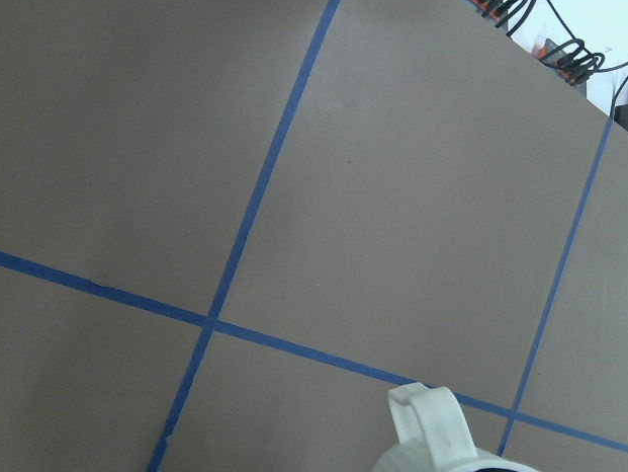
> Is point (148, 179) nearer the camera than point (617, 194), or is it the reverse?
Point (148, 179)
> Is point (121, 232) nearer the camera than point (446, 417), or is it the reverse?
Point (446, 417)
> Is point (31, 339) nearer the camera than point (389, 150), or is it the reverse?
Point (31, 339)
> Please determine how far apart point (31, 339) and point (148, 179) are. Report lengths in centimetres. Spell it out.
Fifteen centimetres
